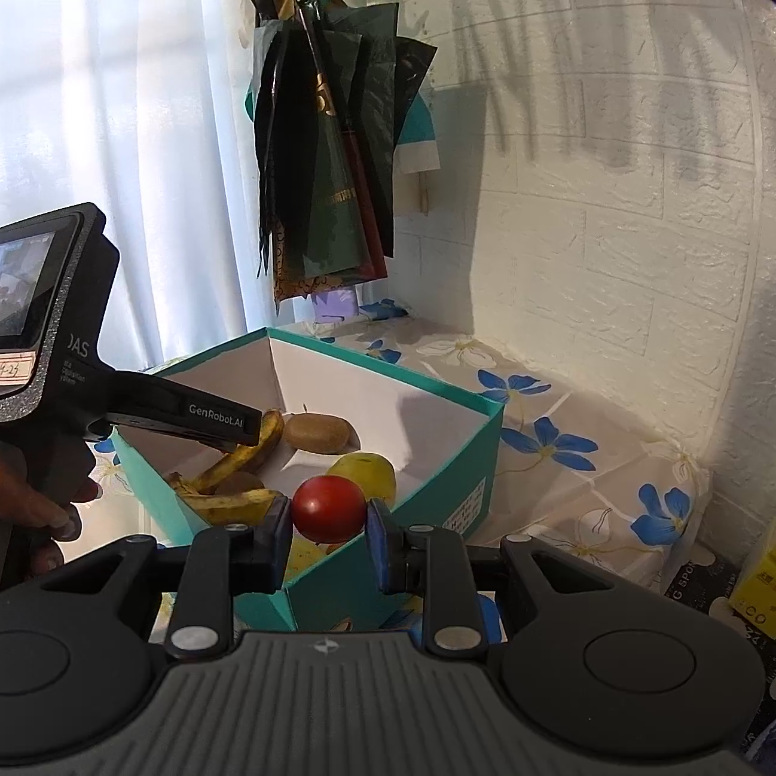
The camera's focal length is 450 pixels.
(1) If they were exactly equal in size, which would fill less of the frame: the red tomato at (329, 510) or the kiwi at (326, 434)?
Solution: the kiwi
(2) To focus on the red tomato at (329, 510) instead of the kiwi, should a photographer set the lens farther or nearer?
Solution: nearer
